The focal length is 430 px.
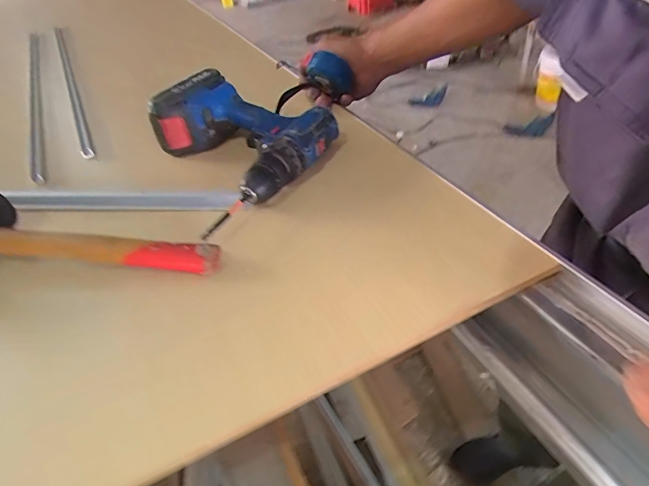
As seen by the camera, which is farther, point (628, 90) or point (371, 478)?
point (371, 478)

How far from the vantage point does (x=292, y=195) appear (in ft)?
1.545

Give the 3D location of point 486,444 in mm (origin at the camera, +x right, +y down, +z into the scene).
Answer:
(447, 557, 1177)

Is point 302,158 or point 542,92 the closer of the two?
point 302,158

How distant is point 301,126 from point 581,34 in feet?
0.922

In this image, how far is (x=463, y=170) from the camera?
226.4 centimetres

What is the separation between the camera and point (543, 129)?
2353 millimetres

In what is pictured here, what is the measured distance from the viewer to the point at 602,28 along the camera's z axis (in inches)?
9.95

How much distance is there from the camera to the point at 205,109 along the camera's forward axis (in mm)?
536

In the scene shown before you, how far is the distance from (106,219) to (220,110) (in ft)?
0.634

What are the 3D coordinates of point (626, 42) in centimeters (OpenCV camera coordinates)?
(17.2, -11.4, 24.2)

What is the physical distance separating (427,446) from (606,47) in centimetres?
117.3

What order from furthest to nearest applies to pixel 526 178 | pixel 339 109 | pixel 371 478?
pixel 526 178
pixel 371 478
pixel 339 109

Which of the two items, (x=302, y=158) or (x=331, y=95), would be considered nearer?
(x=302, y=158)

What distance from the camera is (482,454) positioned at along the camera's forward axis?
1.161 m

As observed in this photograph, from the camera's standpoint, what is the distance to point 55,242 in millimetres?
418

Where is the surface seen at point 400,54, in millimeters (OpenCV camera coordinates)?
(97, -241, 543)

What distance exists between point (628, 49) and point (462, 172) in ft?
6.892

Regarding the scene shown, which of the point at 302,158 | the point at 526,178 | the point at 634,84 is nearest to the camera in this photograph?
the point at 634,84

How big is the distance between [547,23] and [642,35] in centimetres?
7.7

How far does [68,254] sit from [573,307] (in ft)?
1.457

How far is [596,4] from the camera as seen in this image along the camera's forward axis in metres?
0.261

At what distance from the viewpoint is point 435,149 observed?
242.6 cm
